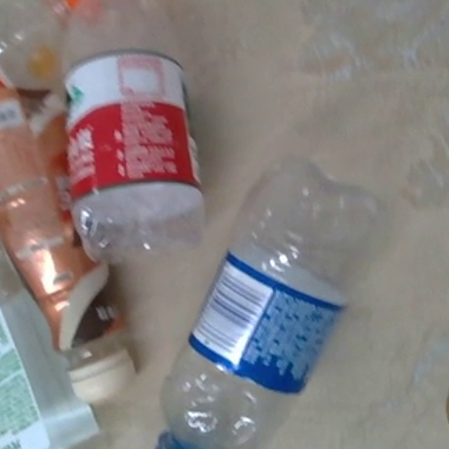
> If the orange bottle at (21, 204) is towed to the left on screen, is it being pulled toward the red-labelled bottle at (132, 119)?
no
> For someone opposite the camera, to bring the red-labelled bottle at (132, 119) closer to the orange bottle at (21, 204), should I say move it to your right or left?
right
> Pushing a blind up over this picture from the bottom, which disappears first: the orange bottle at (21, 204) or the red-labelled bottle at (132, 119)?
the orange bottle
